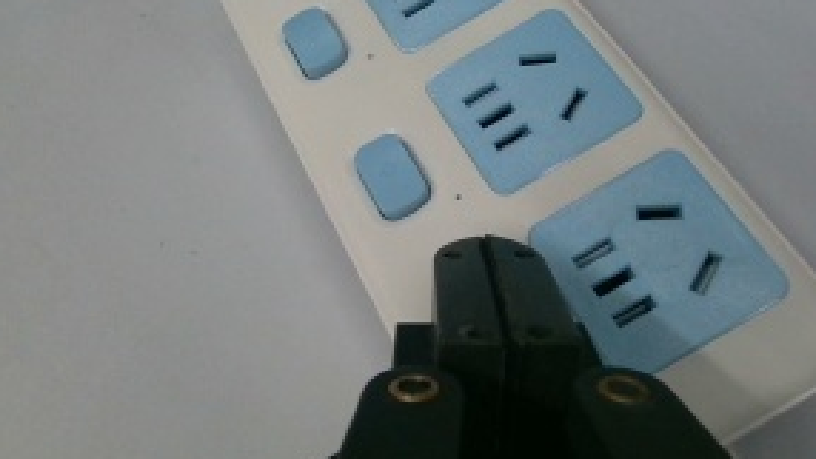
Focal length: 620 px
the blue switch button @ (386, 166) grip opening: 1.2 cm
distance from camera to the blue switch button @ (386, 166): 12.8 cm
